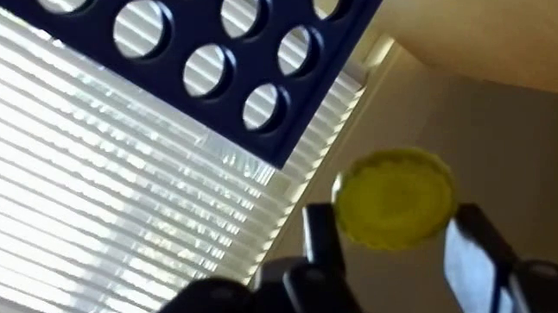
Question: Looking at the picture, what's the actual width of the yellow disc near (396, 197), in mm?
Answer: 30 mm

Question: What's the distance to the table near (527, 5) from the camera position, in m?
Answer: 0.594 m

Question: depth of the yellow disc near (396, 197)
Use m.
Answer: 0.154 m

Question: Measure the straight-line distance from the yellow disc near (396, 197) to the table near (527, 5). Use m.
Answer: 0.509 m

